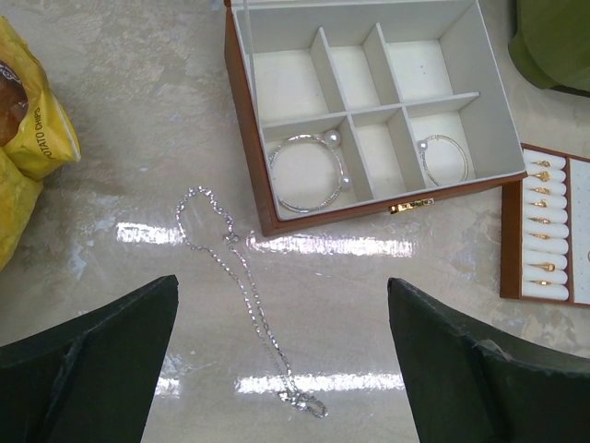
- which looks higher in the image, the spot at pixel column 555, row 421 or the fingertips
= the fingertips
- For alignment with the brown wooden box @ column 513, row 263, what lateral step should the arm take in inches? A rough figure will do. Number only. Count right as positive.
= +8
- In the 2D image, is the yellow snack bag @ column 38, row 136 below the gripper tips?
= no
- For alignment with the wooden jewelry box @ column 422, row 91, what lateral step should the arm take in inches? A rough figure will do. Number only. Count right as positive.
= +5
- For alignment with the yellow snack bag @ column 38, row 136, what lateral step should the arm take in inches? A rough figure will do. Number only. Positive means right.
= -6
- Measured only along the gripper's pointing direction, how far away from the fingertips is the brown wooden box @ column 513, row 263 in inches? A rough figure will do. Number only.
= 5
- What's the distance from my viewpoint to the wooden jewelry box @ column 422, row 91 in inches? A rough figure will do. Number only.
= 14
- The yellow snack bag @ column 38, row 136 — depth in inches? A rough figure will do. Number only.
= 8
